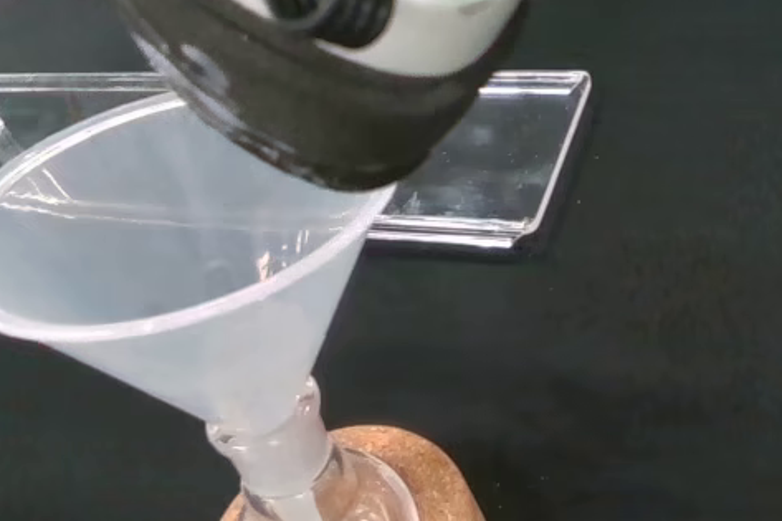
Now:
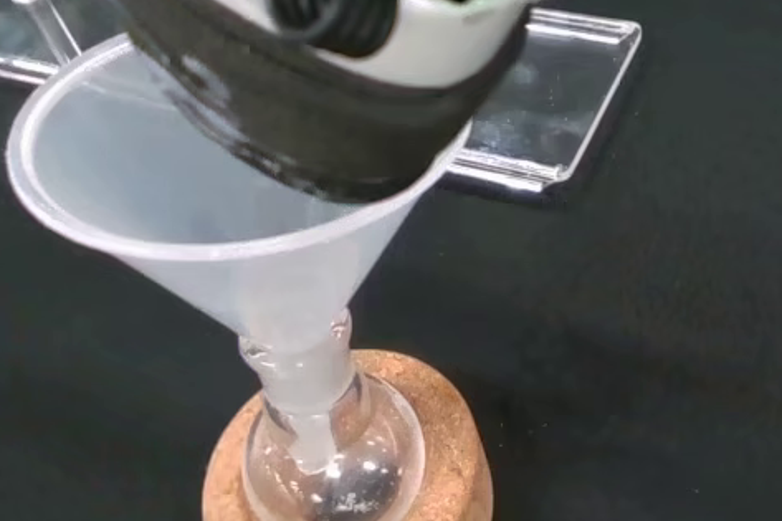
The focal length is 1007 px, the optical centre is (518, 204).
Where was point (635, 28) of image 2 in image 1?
[584, 76]
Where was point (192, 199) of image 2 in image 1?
[142, 291]
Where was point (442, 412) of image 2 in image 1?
[432, 478]
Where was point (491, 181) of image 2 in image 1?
[460, 243]
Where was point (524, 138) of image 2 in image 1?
[488, 197]
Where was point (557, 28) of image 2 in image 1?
[508, 87]
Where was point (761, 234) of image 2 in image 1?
[733, 254]
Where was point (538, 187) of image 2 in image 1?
[507, 243]
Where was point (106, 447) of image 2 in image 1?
out of view
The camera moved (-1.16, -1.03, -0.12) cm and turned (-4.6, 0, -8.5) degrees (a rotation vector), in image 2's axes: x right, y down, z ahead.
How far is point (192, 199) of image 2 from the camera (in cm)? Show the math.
Same point in image 1: (142, 291)
Lens distortion: small
With the camera's turn undone = (142, 291) rotated by (4.6, 0, 8.5) degrees = (140, 154)
Parallax in x = 140 − 192 = -52 px
Pixels from centre = 140 − 518 = -378 px
Depth = (focal length × move right − pixels from centre × move ahead) / parallax = (1007 × (-1.16) − (-378) × (-0.12)) / (-52) = (-1168.12 − 45.36) / (-52) = -1213.48 / (-52) = 23.3 cm
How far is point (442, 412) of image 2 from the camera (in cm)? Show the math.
Same point in image 1: (432, 478)
Lens distortion: small
With the camera's turn undone = (432, 478) rotated by (4.6, 0, 8.5) degrees = (401, 378)
Parallax in x = 401 − 442 = -41 px
Pixels from centre = 401 − 518 = -117 px
Depth = (focal length × move right − pixels from centre × move ahead) / parallax = (1007 × (-1.16) − (-117) × (-0.12)) / (-41) = (-1168.12 − 14.04) / (-41) = -1182.16 / (-41) = 28.8 cm
